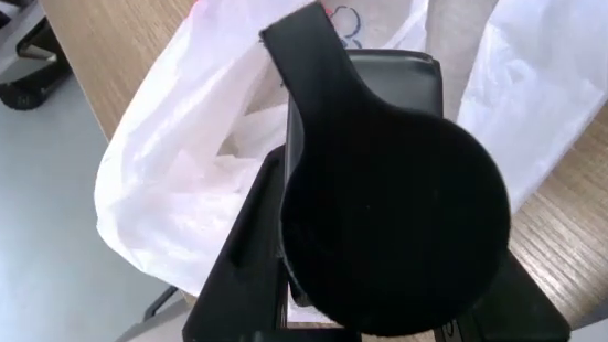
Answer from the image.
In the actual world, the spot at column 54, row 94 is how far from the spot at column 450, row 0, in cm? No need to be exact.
169 cm
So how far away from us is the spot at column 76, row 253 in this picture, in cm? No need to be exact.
115 cm
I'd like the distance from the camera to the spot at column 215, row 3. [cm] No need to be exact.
18 cm
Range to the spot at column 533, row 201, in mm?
170 mm
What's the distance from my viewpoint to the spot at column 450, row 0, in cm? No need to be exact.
22 cm
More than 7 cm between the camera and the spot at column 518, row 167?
yes
